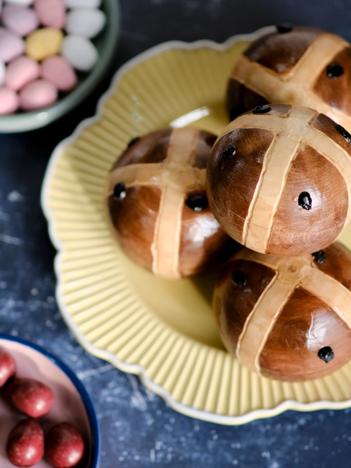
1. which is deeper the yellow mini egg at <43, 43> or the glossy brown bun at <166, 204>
The yellow mini egg is farther.
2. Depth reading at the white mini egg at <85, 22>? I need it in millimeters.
Looks like 407 mm.
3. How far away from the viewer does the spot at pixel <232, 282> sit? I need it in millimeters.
Looks like 334 mm.
